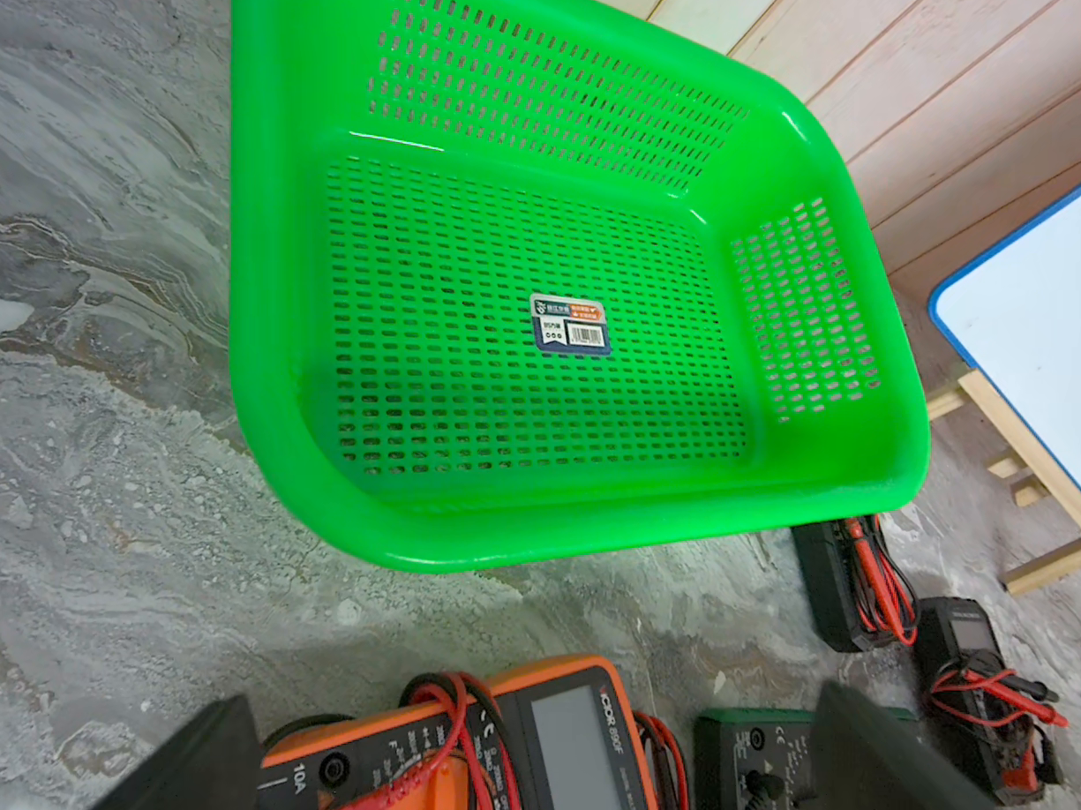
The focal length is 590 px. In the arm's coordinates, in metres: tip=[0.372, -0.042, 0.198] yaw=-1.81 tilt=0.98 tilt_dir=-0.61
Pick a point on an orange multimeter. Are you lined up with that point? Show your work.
Orange multimeter: at (583, 775)
Spot straight below the gripper: (322, 686)
Offset right in the picture ≈ 0.098 m
Offset up in the picture ≈ -0.032 m
Picture right, in the arm's axes = (cos(yaw), sin(yaw)) = (cos(-1.81), sin(-1.81)) = (-0.237, -0.972)
Picture up, in the arm's axes = (-sin(yaw), cos(yaw)) = (0.972, -0.237)
Move = offset right * picture right + offset up * picture up = 0.098 * (-0.237, -0.972) + (-0.032) * (0.972, -0.237) = (-0.054, -0.088) m
New position = tip + move = (0.372, -0.042) + (-0.054, -0.088) = (0.318, -0.130) m
Length of the move = sqrt((-0.054)^2 + (-0.088)^2) = 0.103 m
Lined up (within 0.02 m)? 0.103 >= 0.02, so no
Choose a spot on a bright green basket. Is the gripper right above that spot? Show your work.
Bright green basket: at (619, 517)
Spot straight below the gripper: (322, 686)
Offset right in the picture ≈ 0.083 m
Offset up in the picture ≈ 0.054 m
Picture right, in the arm's axes = (cos(yaw), sin(yaw)) = (cos(-1.81), sin(-1.81)) = (-0.237, -0.972)
Picture up, in the arm's axes = (-sin(yaw), cos(yaw)) = (0.972, -0.237)
Move = offset right * picture right + offset up * picture up = 0.083 * (-0.237, -0.972) + 0.054 * (0.972, -0.237) = (0.033, -0.093) m
New position = tip + move = (0.372, -0.042) + (0.033, -0.093) = (0.405, -0.135) m
Length of the move = sqrt(0.033^2 + (-0.093)^2) = 0.099 m
Lined up (within 0.02 m)? 0.099 >= 0.02, so no
